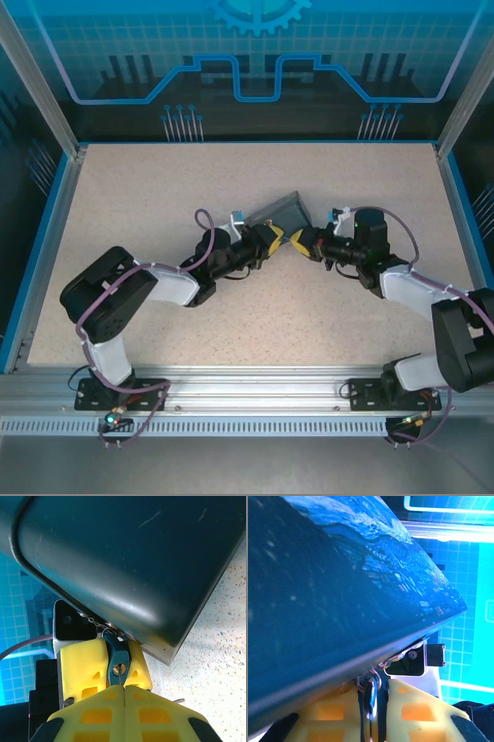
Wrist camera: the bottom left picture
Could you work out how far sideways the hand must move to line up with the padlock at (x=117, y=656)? 0.4 cm left.
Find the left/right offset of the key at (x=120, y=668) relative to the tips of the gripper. 0.3 cm left.
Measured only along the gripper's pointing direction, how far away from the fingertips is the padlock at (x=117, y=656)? About 2.8 cm.
